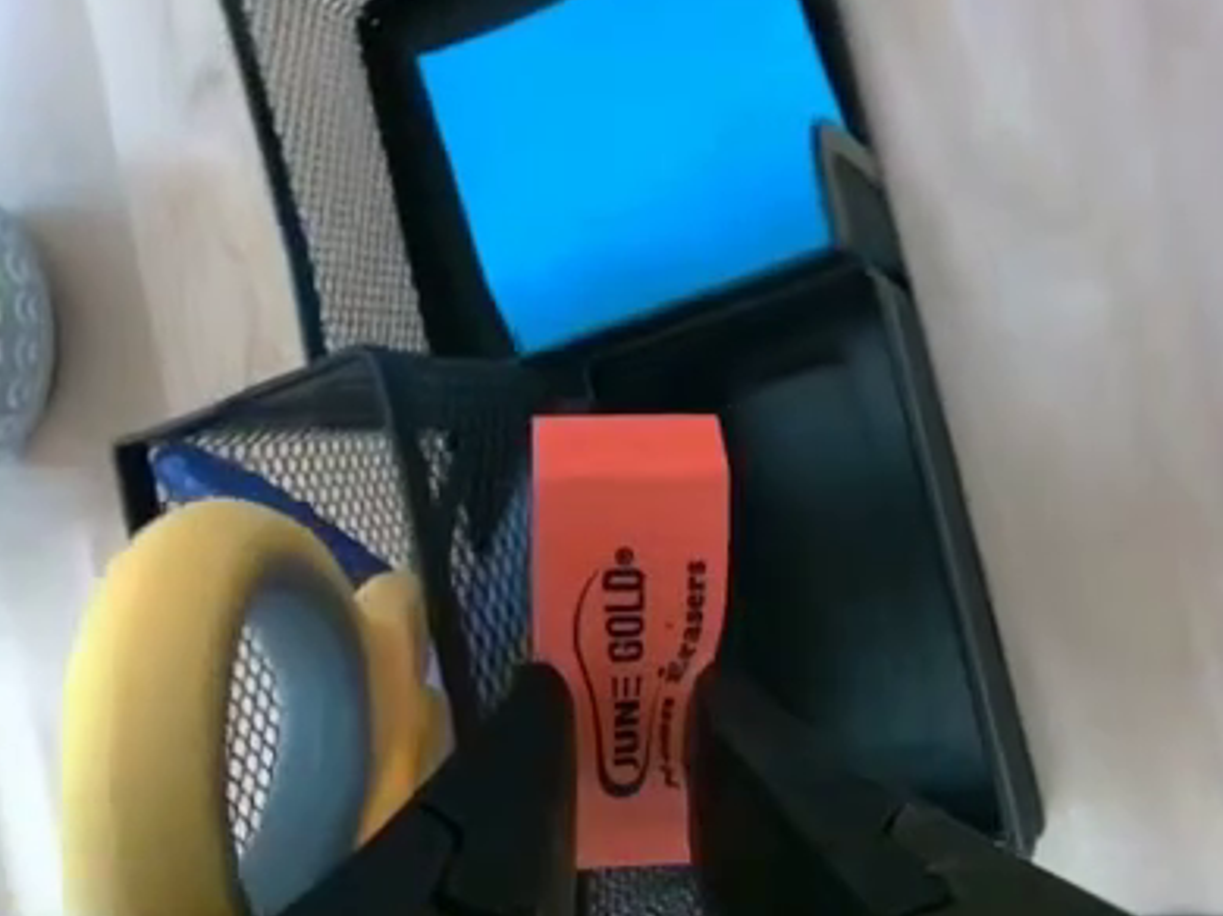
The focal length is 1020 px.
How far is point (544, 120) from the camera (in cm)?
21.0
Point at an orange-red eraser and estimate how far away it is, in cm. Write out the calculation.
Pixel: (628, 628)
Endpoints: (630, 415), (630, 867)
Size in the image = 867 - 415 = 452 px
Physical size ≈ 4.8 cm
Depth = focal length · physical size / size in the image = 1020 · 4.8 / 452 = 10.8 cm
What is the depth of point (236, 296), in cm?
27.7
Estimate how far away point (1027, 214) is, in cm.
17.9
